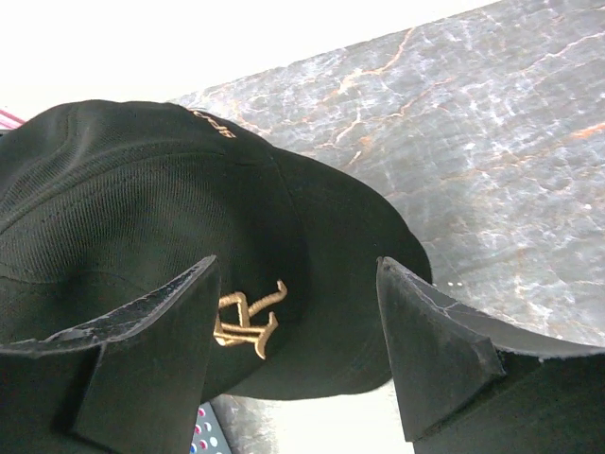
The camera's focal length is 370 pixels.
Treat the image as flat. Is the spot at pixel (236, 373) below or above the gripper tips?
below
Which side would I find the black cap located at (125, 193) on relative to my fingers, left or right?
left
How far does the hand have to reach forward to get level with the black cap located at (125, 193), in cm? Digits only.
2.5
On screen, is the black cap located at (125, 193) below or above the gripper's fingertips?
above
